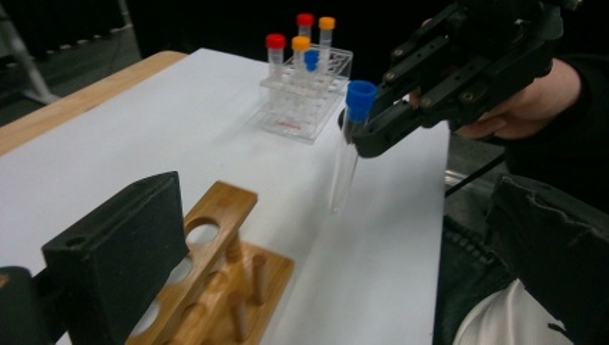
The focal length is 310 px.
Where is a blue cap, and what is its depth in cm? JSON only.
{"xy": [361, 89], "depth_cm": 18.3}
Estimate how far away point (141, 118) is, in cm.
44.6
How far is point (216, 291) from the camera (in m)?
0.247
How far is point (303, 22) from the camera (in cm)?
43.2
